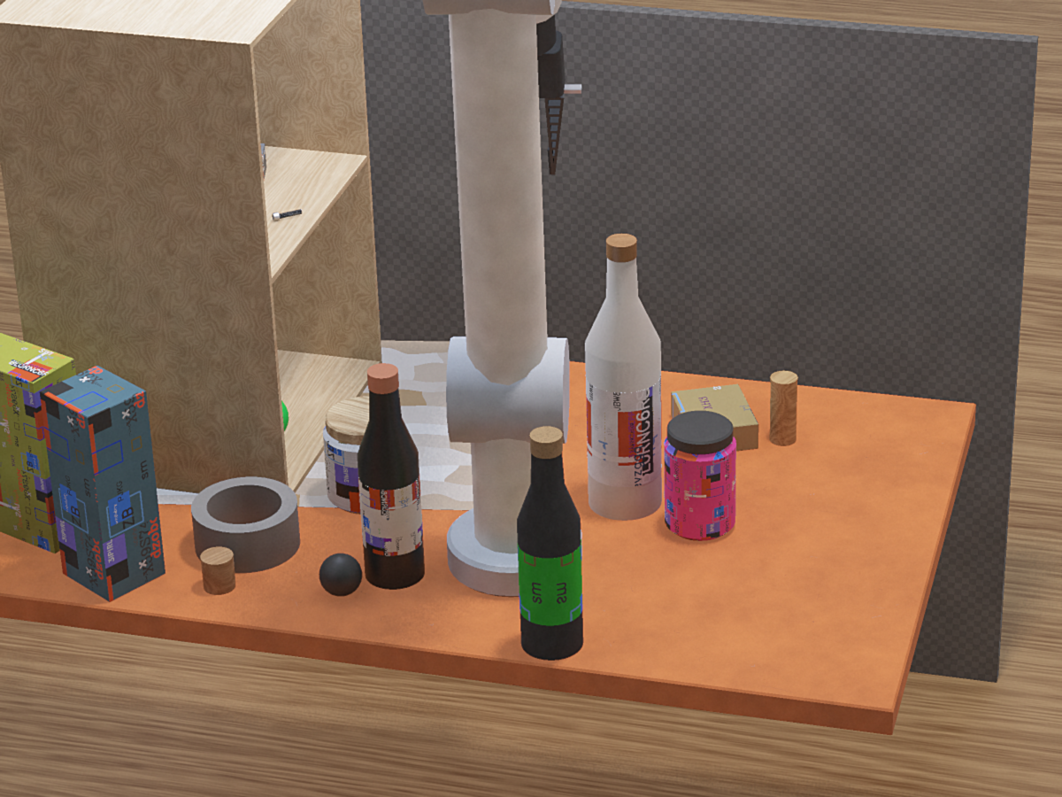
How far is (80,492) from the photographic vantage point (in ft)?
9.265

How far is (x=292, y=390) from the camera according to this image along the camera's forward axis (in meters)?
3.214

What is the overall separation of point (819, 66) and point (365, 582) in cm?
91.8

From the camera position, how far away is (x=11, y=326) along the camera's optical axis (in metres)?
4.689

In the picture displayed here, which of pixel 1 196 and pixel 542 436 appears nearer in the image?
pixel 542 436

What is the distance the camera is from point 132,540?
285.8 cm

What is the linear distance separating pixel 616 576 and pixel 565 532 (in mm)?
202

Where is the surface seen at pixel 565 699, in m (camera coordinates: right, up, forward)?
(0.045, -0.388, 3.749)

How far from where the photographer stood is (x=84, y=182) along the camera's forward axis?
2.890 m

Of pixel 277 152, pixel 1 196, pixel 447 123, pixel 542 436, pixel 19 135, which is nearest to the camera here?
pixel 542 436

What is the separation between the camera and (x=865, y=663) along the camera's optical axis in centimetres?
273.8

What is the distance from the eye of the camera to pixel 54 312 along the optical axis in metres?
2.977

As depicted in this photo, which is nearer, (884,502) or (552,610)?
(552,610)

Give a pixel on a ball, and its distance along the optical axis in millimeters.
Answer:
[340, 575], 2836 millimeters

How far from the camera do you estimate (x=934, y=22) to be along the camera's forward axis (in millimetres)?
5688

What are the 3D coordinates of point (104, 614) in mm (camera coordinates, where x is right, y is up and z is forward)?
(-420, -212, 2861)

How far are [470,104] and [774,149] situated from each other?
0.929 meters

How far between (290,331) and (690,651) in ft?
2.422
